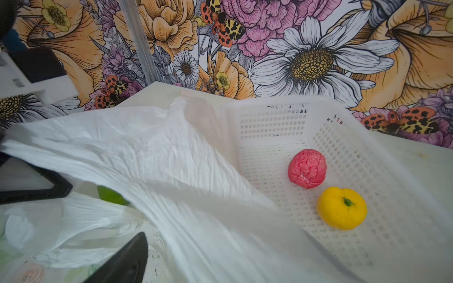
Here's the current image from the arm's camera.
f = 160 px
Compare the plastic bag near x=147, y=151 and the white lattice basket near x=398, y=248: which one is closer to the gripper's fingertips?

plastic bag

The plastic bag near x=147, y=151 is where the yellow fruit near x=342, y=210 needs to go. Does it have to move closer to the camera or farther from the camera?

closer

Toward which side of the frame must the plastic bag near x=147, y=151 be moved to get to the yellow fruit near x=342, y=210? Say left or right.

right

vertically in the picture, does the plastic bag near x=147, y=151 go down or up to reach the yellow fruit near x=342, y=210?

down

